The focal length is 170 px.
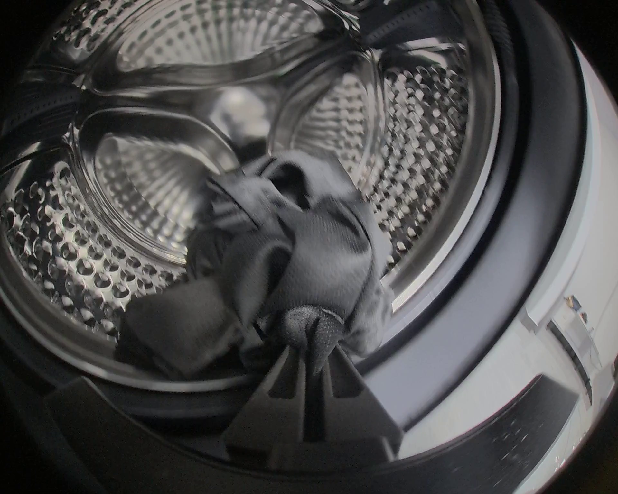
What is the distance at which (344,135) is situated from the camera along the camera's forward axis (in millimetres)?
262

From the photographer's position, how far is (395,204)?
253 millimetres

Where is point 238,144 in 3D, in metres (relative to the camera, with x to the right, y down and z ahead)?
(-0.085, -0.125, 0.176)

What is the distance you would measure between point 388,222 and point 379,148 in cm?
14.6

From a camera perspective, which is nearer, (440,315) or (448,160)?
(440,315)

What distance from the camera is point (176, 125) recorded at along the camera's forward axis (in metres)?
0.138

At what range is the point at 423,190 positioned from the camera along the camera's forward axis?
0.211 meters

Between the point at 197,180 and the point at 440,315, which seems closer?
the point at 440,315

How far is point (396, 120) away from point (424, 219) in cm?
17.6

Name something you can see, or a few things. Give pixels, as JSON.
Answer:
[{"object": "steel drum", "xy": [141, 167]}, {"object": "dark grey garment", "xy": [304, 258]}]

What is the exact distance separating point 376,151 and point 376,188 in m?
0.074

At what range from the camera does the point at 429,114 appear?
16.6cm

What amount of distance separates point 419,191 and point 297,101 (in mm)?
214

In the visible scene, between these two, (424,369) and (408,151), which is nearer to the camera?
(424,369)

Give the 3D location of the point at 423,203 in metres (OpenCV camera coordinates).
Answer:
(0.169, -0.063, 0.211)

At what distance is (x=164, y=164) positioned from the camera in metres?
0.160

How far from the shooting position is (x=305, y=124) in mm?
208

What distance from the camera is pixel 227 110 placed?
150mm
